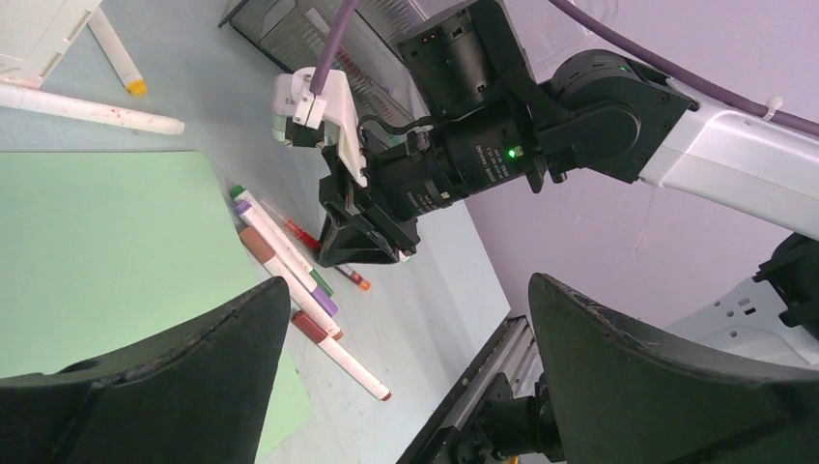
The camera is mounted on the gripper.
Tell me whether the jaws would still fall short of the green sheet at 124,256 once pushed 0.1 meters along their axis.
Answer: no
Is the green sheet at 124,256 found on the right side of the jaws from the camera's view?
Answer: no
